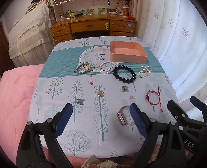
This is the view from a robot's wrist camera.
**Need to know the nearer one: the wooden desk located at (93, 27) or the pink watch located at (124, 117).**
The pink watch, by the look of it.

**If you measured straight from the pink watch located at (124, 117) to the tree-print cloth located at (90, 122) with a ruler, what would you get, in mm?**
The distance is about 105 mm.

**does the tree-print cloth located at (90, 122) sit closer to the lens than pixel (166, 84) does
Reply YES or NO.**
YES

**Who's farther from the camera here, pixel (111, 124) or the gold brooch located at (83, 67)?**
The gold brooch located at (83, 67), I'd say.

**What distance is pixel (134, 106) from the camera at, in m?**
Looks like 0.100 m.

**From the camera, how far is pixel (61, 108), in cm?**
Looks like 24.1 cm.

